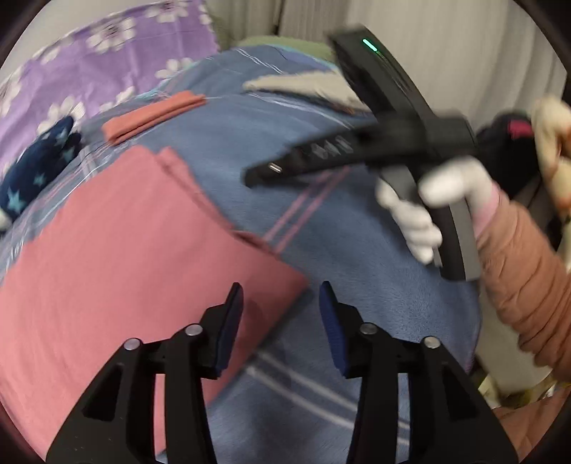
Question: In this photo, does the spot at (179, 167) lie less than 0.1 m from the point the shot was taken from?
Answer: Nope.

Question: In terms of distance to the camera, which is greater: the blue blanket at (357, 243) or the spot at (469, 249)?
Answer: The blue blanket at (357, 243).

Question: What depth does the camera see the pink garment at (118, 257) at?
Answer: Approximately 0.154 m.

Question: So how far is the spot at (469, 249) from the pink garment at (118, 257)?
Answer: Approximately 0.284 m.

